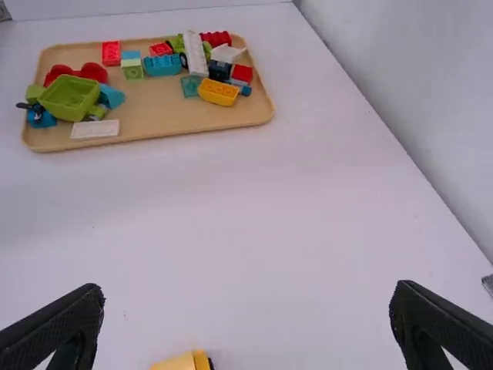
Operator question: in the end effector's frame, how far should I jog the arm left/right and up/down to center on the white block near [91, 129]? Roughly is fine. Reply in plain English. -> You'd move 23 centimetres left and 4 centimetres down.
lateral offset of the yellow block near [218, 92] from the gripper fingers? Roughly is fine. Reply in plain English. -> Roughly 5 centimetres left.
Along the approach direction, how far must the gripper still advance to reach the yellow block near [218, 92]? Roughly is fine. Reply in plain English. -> Estimated 45 centimetres.
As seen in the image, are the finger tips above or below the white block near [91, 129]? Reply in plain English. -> In the image, the finger tips are below the white block near [91, 129].
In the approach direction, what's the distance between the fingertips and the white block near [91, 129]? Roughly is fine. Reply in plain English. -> It's 36 centimetres.
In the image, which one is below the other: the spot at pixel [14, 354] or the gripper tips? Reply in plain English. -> The spot at pixel [14, 354] appears below the gripper tips in the image.
